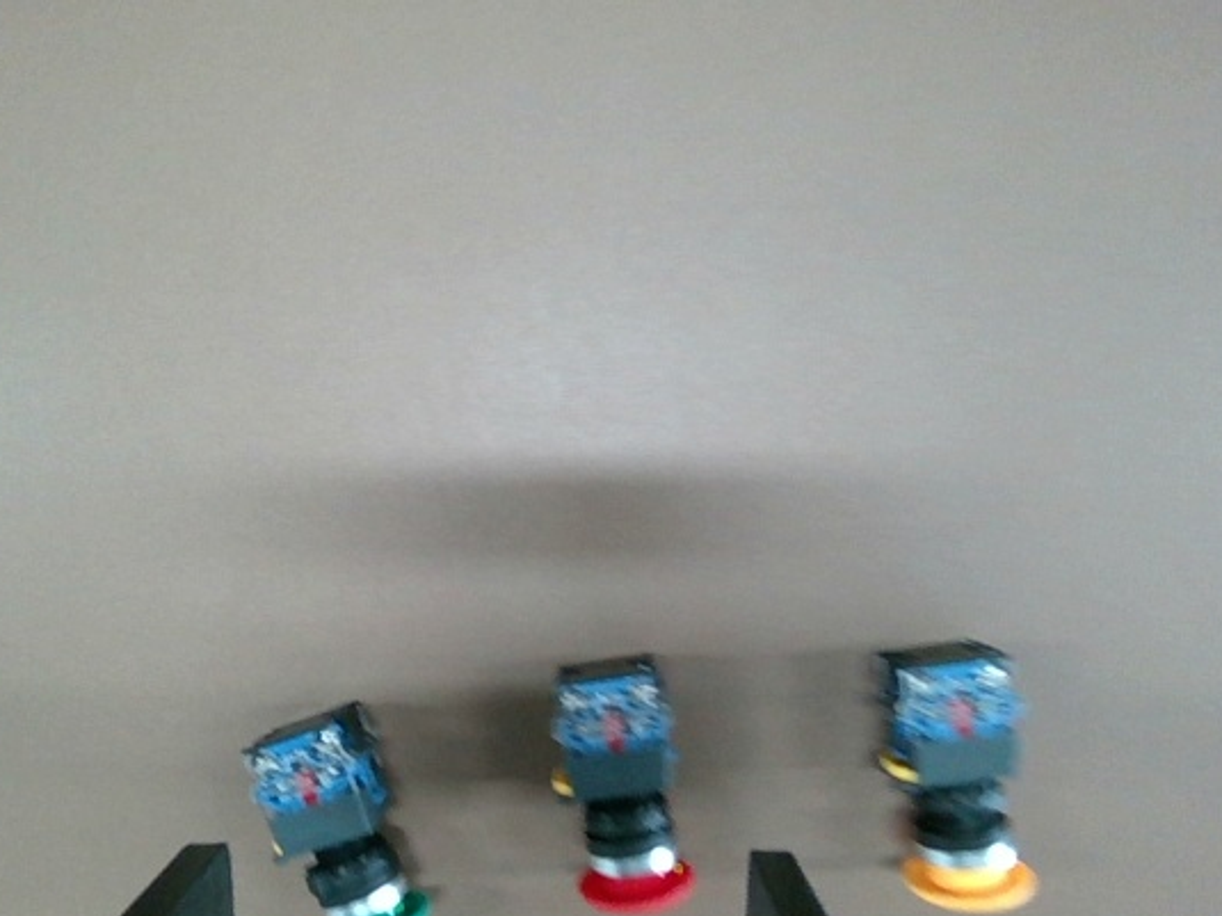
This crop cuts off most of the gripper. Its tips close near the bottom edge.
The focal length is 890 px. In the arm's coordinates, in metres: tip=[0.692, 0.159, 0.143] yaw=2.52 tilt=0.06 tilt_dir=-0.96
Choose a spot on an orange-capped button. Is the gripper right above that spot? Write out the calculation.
Orange-capped button: at (955, 777)
Spot straight below the gripper: (546, 684)
Offset right in the image ≈ 0.130 m
Offset up in the image ≈ -0.024 m
Image right, in the arm's axes = (cos(yaw), sin(yaw)) = (cos(2.52), sin(2.52)) = (-0.813, 0.582)
Image up, in the arm's axes = (-sin(yaw), cos(yaw)) = (-0.582, -0.813)
Move = offset right × image right + offset up × image up = 0.130 × (-0.813, 0.582) + (-0.024) × (-0.582, -0.813) = (-0.092, 0.095) m
Target = tip + move = (0.692, 0.159) + (-0.092, 0.095) = (0.600, 0.254) m
Length of the move = √((-0.092)² + 0.095²) = 0.132 m
Lined up (within 0.02 m)? 0.132 ≥ 0.02, so no
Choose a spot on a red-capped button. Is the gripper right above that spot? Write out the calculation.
Red-capped button: at (620, 800)
Spot straight below the gripper: (546, 684)
Offset right in the image ≈ 0.025 m
Offset up in the image ≈ -0.033 m
Image right, in the arm's axes = (cos(yaw), sin(yaw)) = (cos(2.52), sin(2.52)) = (-0.813, 0.582)
Image up, in the arm's axes = (-sin(yaw), cos(yaw)) = (-0.582, -0.813)
Move = offset right × image right + offset up × image up = 0.025 × (-0.813, 0.582) + (-0.033) × (-0.582, -0.813) = (-0.001, 0.041) m
Target = tip + move = (0.692, 0.159) + (-0.001, 0.041) = (0.691, 0.200) m
Length of the move = √((-0.001)² + 0.041²) = 0.041 m
Lined up (within 0.02 m)? 0.041 ≥ 0.02, so no
